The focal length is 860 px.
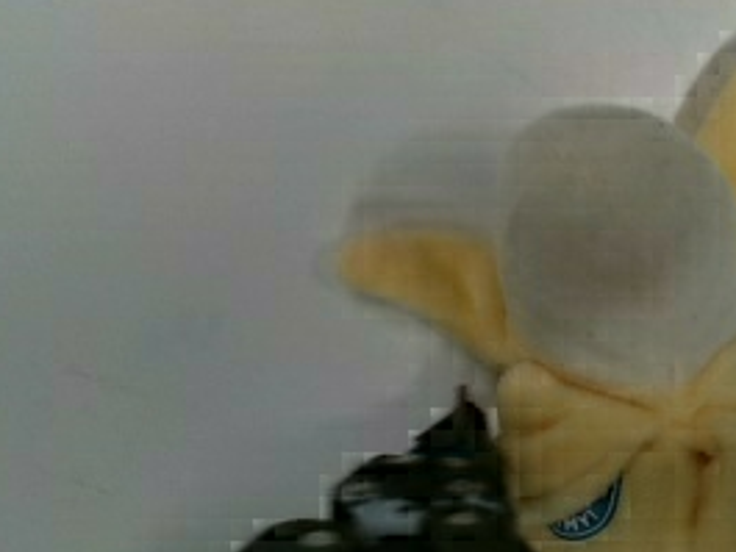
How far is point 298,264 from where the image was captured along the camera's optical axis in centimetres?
18.1

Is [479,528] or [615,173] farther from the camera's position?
[615,173]

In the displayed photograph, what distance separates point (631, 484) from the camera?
16.6cm

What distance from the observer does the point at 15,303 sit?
185 mm

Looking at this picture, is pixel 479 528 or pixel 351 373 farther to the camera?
pixel 351 373

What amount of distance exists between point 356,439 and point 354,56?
0.080m

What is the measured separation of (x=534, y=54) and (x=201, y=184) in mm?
74

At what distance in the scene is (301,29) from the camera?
179 millimetres

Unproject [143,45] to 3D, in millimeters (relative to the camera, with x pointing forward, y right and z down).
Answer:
(183, -46, -48)

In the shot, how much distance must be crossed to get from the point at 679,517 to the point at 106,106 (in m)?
0.143

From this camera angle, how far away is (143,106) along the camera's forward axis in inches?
7.20

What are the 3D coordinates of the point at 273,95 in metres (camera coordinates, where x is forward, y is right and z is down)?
(0.180, -0.019, -0.037)

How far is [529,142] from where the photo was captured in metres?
0.179

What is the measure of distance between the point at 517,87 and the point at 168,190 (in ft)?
0.249

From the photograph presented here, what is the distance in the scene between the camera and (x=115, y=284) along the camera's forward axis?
0.601 feet

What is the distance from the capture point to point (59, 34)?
0.608 feet

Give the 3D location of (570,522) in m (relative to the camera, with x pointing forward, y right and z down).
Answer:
(0.165, 0.040, 0.049)

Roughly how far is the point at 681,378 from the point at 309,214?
83mm

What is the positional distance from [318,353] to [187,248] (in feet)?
0.114

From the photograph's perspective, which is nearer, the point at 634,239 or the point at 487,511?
the point at 487,511

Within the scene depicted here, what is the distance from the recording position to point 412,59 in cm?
17.8
